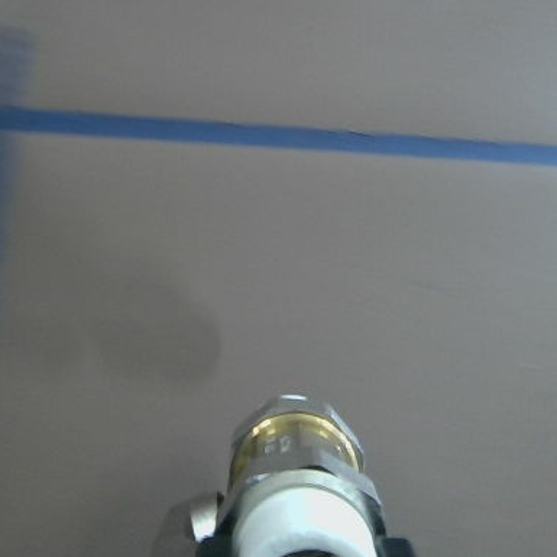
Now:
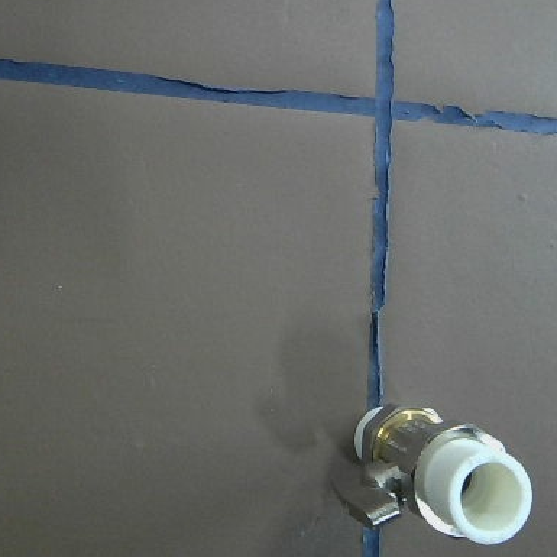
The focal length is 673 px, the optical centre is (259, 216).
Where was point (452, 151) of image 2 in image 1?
out of view
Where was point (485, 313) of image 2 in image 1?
out of view
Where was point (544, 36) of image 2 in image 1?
out of view
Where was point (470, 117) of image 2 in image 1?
out of view
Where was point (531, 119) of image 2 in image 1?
out of view
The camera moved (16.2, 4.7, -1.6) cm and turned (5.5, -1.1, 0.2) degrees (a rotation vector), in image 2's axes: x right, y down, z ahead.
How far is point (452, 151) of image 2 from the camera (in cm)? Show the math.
Same point in image 1: out of view, so can't triangulate
Depth ≈ 35.8 cm
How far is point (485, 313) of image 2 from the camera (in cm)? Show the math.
Same point in image 1: out of view, so can't triangulate
Depth ≈ 35.3 cm
